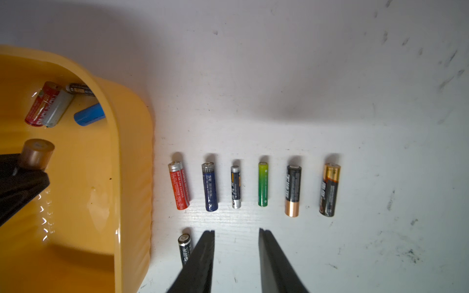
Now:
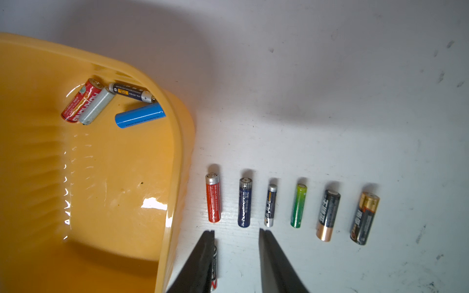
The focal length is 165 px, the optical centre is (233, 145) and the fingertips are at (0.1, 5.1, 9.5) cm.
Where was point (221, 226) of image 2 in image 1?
[192, 214]
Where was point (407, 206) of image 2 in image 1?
[372, 173]
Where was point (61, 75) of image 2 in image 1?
[21, 81]
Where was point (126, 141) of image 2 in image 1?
[89, 139]
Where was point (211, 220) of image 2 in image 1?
[178, 207]
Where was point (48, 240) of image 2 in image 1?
[29, 245]
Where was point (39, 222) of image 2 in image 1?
[15, 227]
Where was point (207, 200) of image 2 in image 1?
[173, 188]
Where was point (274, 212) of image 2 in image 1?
[240, 193]
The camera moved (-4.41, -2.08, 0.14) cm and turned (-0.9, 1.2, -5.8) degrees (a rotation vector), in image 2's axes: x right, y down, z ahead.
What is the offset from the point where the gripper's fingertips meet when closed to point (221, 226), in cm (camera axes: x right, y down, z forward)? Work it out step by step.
Match in image 1: (192, 214)
Lens distortion: small
Corrected for the turn = (192, 214) rotated by (0.9, -1.2, 5.8) degrees = (182, 207)
Shift in x = 182 - 221 = -39 px
Pixels from centre = 182 - 233 = -51 px
Depth = (focal length * move right - pixels from centre * move ahead) / shift = (165 * (-4.41) - (-51) * 0.14) / (-39) = (-727.65 - (-7.14)) / (-39) = -720.51 / (-39) = 18.5 cm
Right of the camera ~ -1.4 cm
Down from the camera ~ 8.5 cm
Offset = (right, down, depth) - fingertips = (-1.4, 8.5, 18.5) - (0.1, 5.1, 9.5) = (-1.5, 3.4, 9.0) cm
Would the fingertips close on that exact spot? no
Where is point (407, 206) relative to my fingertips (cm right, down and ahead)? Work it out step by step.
Match in image 1: (372, 173)
Lens distortion: small
Corrected for the turn = (372, 173) rotated by (0.9, -1.2, 5.8) degrees = (362, 183)
Shift in x = 362 - 407 = -45 px
Pixels from centre = 362 - 233 = 129 px
Depth = (focal length * move right - pixels from centre * move ahead) / shift = (165 * (-4.41) - 129 * 0.14) / (-45) = (-727.65 - 18.06) / (-45) = -745.71 / (-45) = 16.6 cm
Right of the camera ~ 17.6 cm
Down from the camera ~ 5.8 cm
Offset = (right, down, depth) - fingertips = (17.6, 5.8, 16.6) - (0.1, 5.1, 9.5) = (17.5, 0.7, 7.1) cm
Would the fingertips close on that exact spot? no
